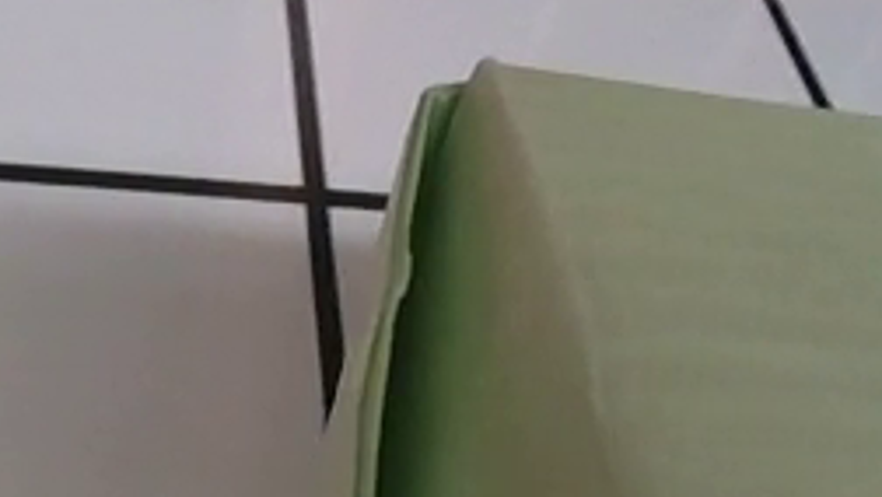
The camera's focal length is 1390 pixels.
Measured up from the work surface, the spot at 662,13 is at zero centimetres.
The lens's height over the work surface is fifteen centimetres.
